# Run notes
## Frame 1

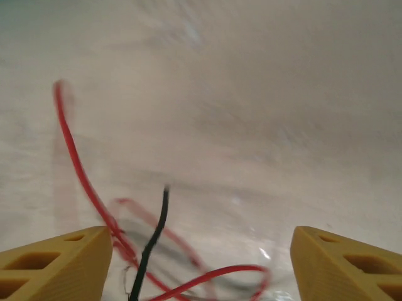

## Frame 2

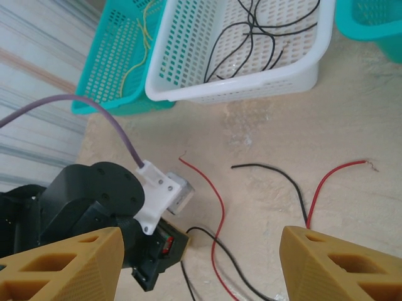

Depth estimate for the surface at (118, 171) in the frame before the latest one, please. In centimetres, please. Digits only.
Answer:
23.1
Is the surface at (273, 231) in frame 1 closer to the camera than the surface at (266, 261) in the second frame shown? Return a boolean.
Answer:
True
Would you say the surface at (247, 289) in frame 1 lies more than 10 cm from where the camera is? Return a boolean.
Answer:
True
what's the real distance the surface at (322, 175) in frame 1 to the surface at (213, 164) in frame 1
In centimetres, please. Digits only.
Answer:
7.6
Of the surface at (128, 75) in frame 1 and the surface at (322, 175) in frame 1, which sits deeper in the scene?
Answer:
surface at (128, 75) in frame 1
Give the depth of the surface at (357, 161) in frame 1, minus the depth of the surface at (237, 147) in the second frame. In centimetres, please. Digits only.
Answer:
-22.3
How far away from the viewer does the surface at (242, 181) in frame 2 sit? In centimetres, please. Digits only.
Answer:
35.3
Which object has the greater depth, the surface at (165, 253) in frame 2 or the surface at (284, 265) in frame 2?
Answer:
surface at (165, 253) in frame 2
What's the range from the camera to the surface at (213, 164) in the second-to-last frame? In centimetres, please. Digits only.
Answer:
19.2
